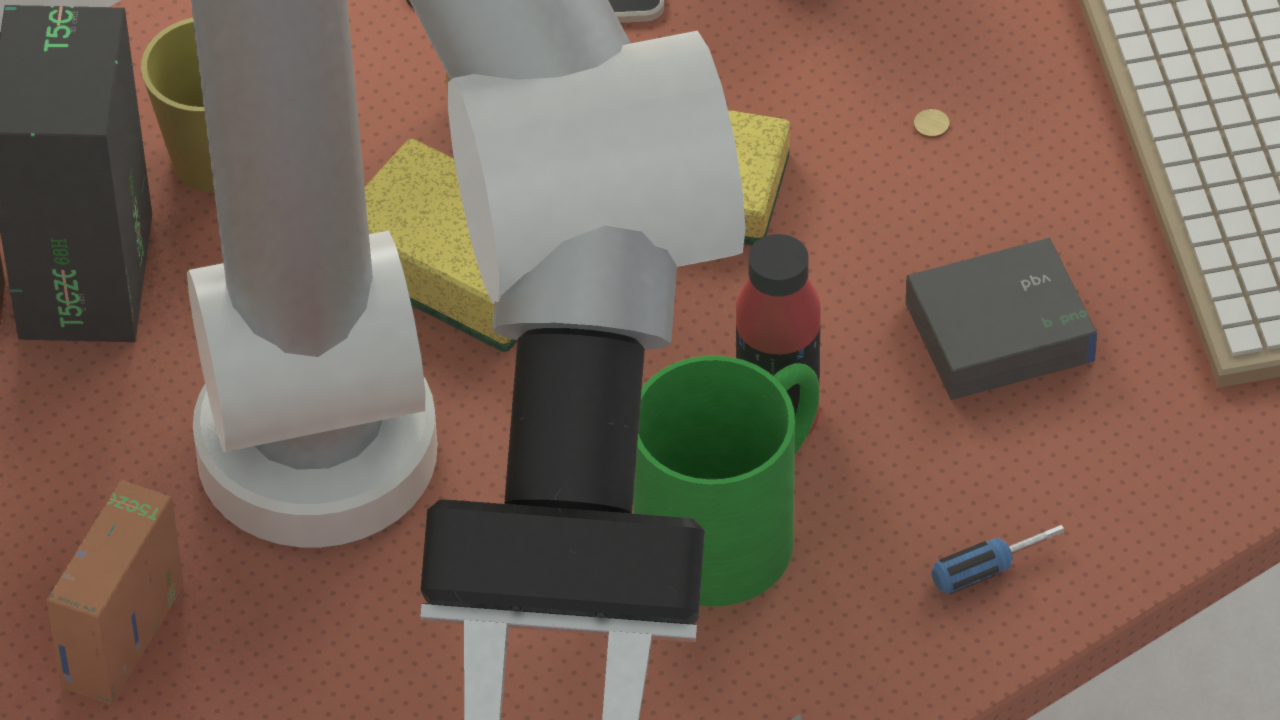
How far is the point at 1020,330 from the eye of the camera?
279.4 cm

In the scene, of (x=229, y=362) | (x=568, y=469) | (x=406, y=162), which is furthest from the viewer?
(x=406, y=162)

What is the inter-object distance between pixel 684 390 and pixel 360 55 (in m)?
0.36

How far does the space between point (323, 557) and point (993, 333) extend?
0.37m

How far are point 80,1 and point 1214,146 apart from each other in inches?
57.30

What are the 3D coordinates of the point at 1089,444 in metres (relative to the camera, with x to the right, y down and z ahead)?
(0.231, 0.043, 2.777)

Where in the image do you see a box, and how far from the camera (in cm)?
(72, 174), 272.6 cm

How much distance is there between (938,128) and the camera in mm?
2913

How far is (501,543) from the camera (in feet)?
7.05

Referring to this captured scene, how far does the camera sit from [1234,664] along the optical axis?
371.8 centimetres

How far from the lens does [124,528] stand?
2659 mm

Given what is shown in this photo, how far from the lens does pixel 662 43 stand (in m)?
2.19

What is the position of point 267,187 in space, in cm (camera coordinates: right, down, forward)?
(-17.7, -8.2, 256.9)

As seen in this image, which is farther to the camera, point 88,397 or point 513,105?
point 88,397

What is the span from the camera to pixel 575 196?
2.15 metres

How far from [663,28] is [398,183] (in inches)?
8.08

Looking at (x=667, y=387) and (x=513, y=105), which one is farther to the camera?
(x=667, y=387)

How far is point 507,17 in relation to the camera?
217.6 cm
